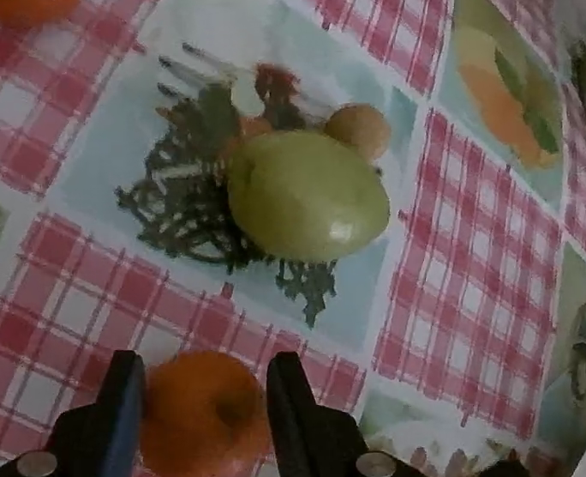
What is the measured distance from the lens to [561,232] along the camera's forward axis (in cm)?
28.1

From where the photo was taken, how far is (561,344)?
10.36 inches

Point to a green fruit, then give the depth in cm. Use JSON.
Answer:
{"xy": [307, 196], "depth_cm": 14.2}

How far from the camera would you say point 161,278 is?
0.488ft

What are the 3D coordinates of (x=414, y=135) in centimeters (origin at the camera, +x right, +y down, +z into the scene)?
(5.3, -4.4, 22.1)

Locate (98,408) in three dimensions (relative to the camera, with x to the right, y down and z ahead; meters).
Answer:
(-0.036, 0.033, 0.091)

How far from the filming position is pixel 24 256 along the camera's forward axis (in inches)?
5.03

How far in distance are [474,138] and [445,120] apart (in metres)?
0.02

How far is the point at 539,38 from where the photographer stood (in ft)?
1.07

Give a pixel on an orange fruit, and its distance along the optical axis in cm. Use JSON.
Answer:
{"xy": [205, 417], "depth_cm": 11.0}

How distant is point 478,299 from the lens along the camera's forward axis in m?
0.23

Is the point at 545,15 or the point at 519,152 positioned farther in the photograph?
the point at 545,15

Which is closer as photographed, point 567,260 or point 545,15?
point 567,260

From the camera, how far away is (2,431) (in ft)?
0.38

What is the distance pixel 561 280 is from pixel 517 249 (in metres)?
0.05

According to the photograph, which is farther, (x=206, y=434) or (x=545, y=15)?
(x=545, y=15)

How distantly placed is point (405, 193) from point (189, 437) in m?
0.14

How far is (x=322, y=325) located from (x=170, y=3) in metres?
0.12

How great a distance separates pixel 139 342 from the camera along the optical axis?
14.1 cm
